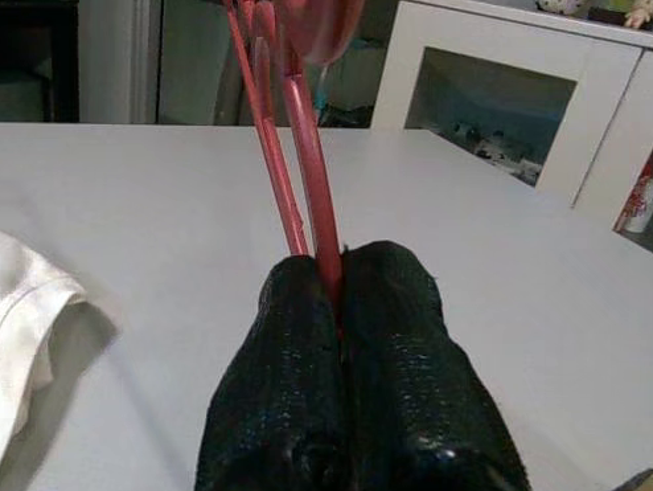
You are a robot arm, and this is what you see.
The surface at (0, 180) has a depth from the camera of 42.9 cm.
Straight-line distance, the surface at (471, 40) to the surface at (569, 158): 25.8 cm.
From the lens, the surface at (627, 16) is about 102.7 cm away.
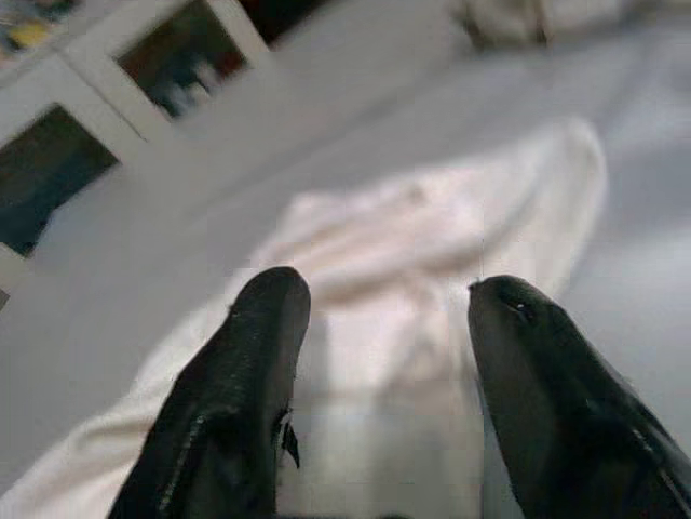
The surface at (126, 45) has a depth from the camera of 88.5 cm.
Straight-line distance, the surface at (126, 45) to the surface at (352, 363): 100.0 cm.
From the lens, the surface at (352, 363) is about 12.4 cm away.
